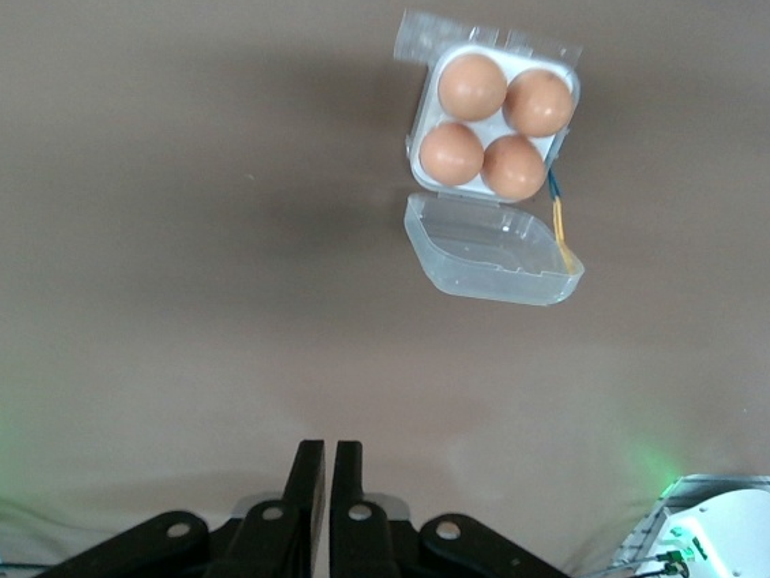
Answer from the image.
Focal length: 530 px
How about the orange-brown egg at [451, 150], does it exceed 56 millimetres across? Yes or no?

no

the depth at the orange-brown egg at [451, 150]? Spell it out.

three hundred fifty-two millimetres

